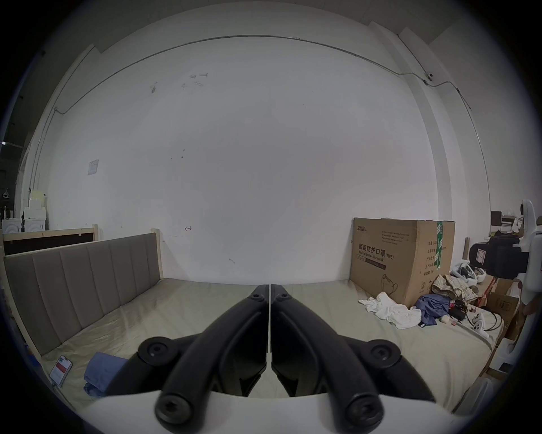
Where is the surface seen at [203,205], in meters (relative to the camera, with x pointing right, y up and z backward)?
(-0.484, 0.085, -1.087)

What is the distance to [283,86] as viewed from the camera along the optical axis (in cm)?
111.8

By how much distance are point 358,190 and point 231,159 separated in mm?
1019

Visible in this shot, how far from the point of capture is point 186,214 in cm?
107.7

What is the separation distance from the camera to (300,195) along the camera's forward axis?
3.717 feet

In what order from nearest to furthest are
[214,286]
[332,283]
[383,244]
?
1. [383,244]
2. [214,286]
3. [332,283]

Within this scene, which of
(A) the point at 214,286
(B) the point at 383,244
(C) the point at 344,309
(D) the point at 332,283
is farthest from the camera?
(D) the point at 332,283

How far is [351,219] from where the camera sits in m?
1.163

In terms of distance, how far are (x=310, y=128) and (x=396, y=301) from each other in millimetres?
1326

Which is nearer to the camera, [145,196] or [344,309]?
[344,309]

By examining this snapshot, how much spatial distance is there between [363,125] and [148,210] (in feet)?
6.555

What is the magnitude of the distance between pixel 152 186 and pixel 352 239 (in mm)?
1656

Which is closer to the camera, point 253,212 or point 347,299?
point 347,299

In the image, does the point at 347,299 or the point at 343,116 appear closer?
the point at 347,299

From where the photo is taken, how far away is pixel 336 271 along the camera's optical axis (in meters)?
1.159

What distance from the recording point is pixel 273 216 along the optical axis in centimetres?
112.2

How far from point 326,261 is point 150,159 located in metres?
1.647

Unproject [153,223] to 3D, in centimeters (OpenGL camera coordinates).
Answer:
(-92.9, -4.5, -104.9)

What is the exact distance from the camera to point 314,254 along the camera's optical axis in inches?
45.05

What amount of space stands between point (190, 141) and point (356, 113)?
4.869 ft

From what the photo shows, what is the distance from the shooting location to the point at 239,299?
84.9cm

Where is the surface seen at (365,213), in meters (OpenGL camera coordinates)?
(0.776, 0.035, -1.172)

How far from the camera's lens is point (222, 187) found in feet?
3.593
